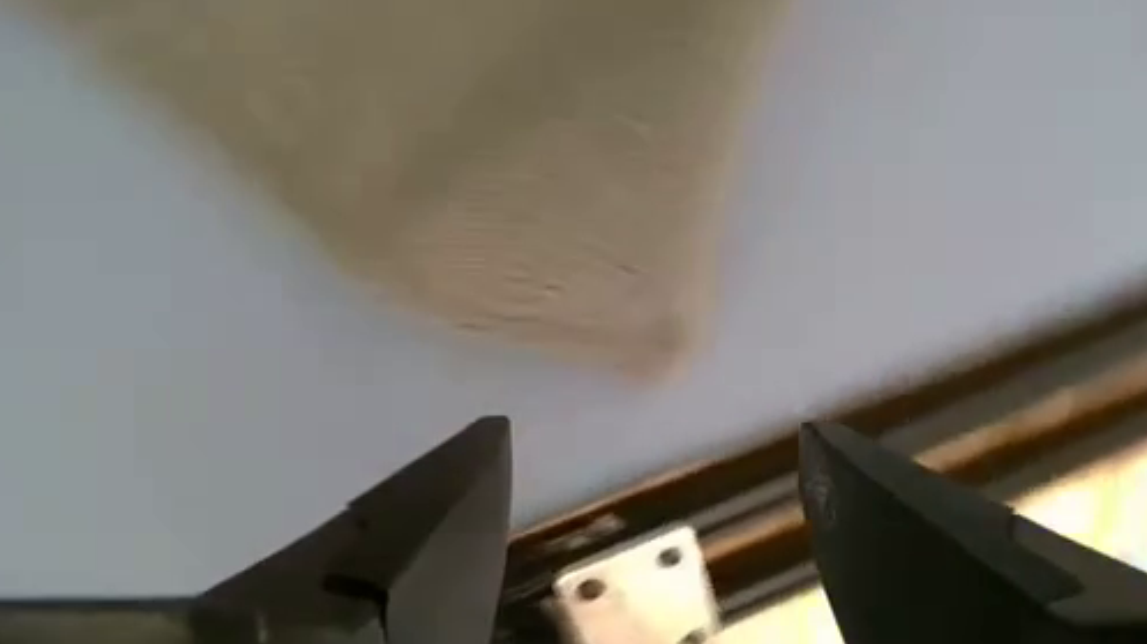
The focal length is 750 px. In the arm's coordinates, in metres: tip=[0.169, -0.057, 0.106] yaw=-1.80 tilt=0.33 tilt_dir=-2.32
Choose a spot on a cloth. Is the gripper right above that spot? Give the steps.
Cloth: at (467, 68)
Spot straight below the gripper: (478, 164)
Offset right in the picture ≈ -0.001 m
Offset up in the picture ≈ 0.029 m
Picture right, in the arm's axes = (cos(yaw), sin(yaw)) = (cos(-1.80), sin(-1.80)) = (-0.227, -0.974)
Picture up, in the arm's axes = (-sin(yaw), cos(yaw)) = (0.974, -0.227)
Move = offset right × picture right + offset up × picture up = -0.001 × (-0.227, -0.974) + 0.029 × (0.974, -0.227) = (0.028, -0.006) m
Goal = tip + move = (0.169, -0.057) + (0.028, -0.006) = (0.197, -0.063) m
Distance to move = √(0.028² + (-0.006)²) = 0.029 m
Lined up (within 0.02 m)? 0.029 ≥ 0.02, so no
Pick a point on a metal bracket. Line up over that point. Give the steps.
Metal bracket: at (635, 601)
Spot straight below the gripper: (478, 164)
Offset right in the picture ≈ 0.051 m
Offset up in the picture ≈ -0.188 m
Picture right, in the arm's axes = (cos(yaw), sin(yaw)) = (cos(-1.80), sin(-1.80)) = (-0.227, -0.974)
Picture up, in the arm's axes = (-sin(yaw), cos(yaw)) = (0.974, -0.227)
Move = offset right × picture right + offset up × picture up = 0.051 × (-0.227, -0.974) + (-0.188) × (0.974, -0.227) = (-0.195, -0.007) m
Goal = tip + move = (0.169, -0.057) + (-0.195, -0.007) = (-0.026, -0.064) m
Distance to move = √((-0.195)² + (-0.007)²) = 0.195 m
Lined up to begin with (within 0.02 m)? 0.195 ≥ 0.02, so no
